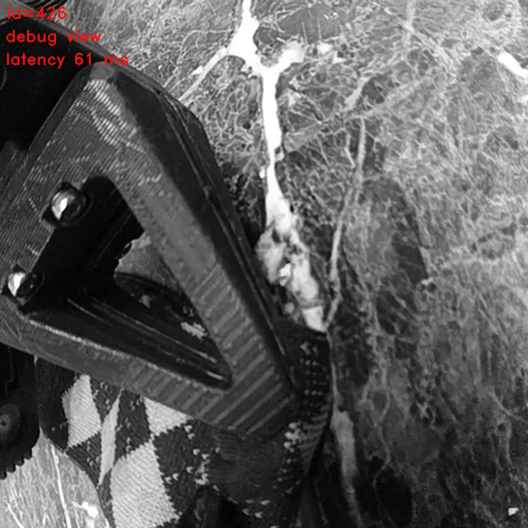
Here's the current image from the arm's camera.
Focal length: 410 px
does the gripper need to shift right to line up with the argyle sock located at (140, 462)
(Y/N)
N
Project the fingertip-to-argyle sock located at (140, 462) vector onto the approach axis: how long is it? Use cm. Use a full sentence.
The argyle sock located at (140, 462) lies ahead of the gripper tips, along the gripper axis, by 2.4 centimetres.
